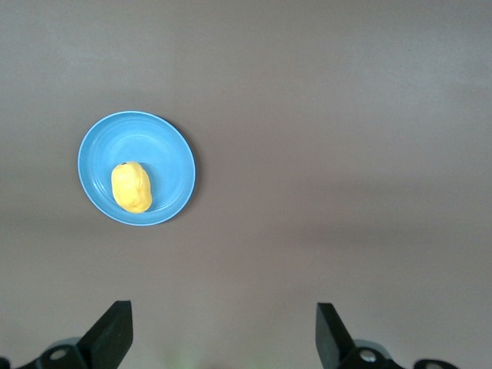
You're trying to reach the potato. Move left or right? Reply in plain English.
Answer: I'm going with left.
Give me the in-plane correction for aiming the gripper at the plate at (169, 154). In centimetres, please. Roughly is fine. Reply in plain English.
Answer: Adjust 12 centimeters left and 9 centimeters up.
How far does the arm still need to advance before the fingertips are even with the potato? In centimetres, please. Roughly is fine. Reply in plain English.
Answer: 36 centimeters or so.
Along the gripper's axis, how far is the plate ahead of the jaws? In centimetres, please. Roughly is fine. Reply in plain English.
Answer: 39 centimeters along the approach axis.
